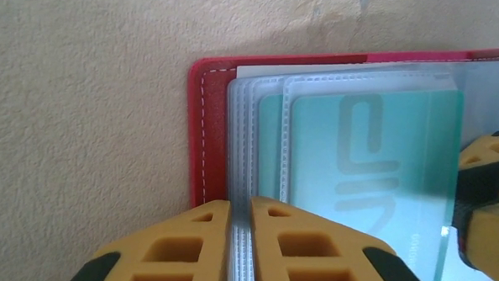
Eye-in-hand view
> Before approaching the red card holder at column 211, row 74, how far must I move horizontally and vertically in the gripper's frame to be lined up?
To line the gripper up with the red card holder at column 211, row 74 in its own frame, it should move 0.007 m to the left and 0.038 m up.
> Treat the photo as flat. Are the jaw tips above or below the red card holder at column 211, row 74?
In the photo, the jaw tips are below the red card holder at column 211, row 74.
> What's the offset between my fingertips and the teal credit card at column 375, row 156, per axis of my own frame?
Shift 0.041 m to the right, 0.013 m up and 0.009 m forward.
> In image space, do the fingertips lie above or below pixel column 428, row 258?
The fingertips appear above pixel column 428, row 258 in the image.
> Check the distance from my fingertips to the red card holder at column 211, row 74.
0.040 m.
